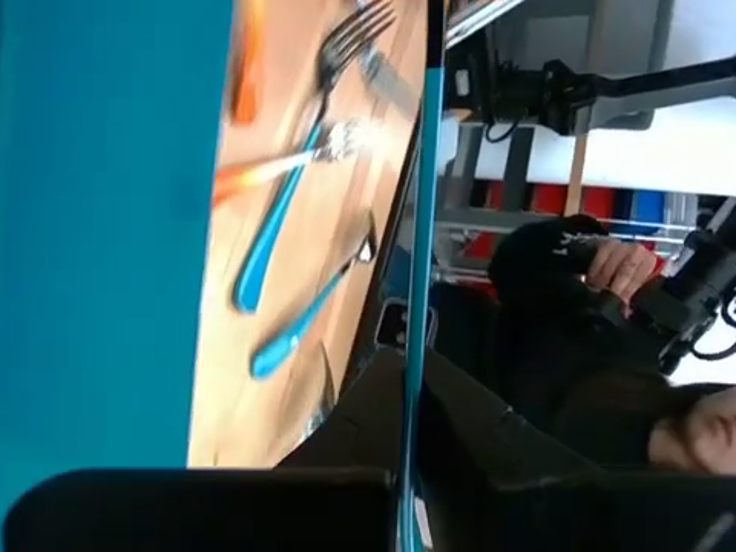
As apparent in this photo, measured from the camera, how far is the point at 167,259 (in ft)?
0.367

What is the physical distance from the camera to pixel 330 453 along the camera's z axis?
61mm

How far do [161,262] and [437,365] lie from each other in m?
0.066

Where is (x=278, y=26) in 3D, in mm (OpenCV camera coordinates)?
(-44, -122, 243)

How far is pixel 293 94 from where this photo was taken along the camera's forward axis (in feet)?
0.872

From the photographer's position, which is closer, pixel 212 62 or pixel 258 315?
pixel 212 62

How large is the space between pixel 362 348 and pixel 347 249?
8.8 centimetres

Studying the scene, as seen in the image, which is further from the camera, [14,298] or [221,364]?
[221,364]

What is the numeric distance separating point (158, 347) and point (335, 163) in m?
0.230

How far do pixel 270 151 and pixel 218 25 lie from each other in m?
0.141

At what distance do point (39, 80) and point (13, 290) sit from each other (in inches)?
2.18

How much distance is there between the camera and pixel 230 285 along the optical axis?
9.23 inches

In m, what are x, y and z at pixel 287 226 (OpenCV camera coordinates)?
(-0.045, -0.028, 0.275)

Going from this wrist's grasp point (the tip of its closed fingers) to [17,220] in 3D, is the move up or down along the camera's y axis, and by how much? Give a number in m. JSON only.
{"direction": "up", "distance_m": 0.035}

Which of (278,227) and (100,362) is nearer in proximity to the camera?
(100,362)

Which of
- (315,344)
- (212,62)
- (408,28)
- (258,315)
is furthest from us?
(408,28)

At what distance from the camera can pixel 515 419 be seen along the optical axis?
0.237 feet

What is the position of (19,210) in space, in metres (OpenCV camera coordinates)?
(-0.091, -0.017, 0.126)

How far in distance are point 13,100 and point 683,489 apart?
0.161 metres

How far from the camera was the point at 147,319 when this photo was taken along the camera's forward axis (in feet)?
0.370

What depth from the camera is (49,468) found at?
0.391 feet

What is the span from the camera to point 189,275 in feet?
0.362

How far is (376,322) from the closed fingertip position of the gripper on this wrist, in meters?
0.301

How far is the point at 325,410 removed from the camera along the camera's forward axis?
1.191ft

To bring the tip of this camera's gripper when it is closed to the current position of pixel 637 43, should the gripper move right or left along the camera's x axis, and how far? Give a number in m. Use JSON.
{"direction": "right", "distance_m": 0.555}

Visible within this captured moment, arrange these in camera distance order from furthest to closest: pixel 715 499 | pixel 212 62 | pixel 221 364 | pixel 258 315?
pixel 258 315, pixel 221 364, pixel 212 62, pixel 715 499

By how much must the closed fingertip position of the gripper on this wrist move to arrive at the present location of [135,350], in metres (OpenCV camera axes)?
(-0.061, -0.003, 0.004)
